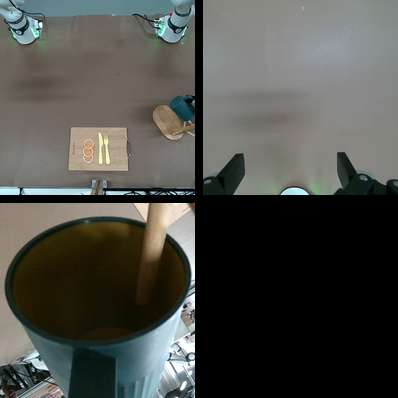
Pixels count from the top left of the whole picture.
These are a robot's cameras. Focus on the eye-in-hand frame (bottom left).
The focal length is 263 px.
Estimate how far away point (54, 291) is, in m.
0.15
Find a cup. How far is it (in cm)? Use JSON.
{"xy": [65, 357], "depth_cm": 10.4}
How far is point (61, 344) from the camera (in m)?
0.10
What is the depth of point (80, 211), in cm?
46.8
